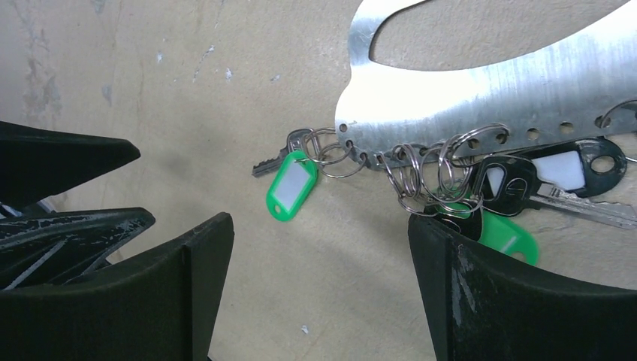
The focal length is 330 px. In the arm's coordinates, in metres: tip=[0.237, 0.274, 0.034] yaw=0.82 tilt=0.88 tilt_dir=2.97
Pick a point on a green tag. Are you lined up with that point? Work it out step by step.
Green tag: at (297, 176)
Going straight down, the gripper lands at: (347, 207)
Error right in the image ≈ -0.029 m
Error up in the image ≈ 0.014 m
Image right, in the arm's axes = (cos(yaw), sin(yaw)) = (cos(0.82), sin(0.82)) = (0.682, 0.731)
Image up, in the arm's axes = (-sin(yaw), cos(yaw)) = (-0.731, 0.682)
Move = error right · image right + error up · image up = -0.029 · (0.682, 0.731) + 0.014 · (-0.731, 0.682) = (-0.030, -0.012) m
New position = tip + move = (0.237, 0.274) + (-0.030, -0.012) = (0.207, 0.262) m
Length of the move = √((-0.030)² + (-0.012)²) = 0.032 m
Lined up (within 0.02 m)? 0.032 ≥ 0.02, so no
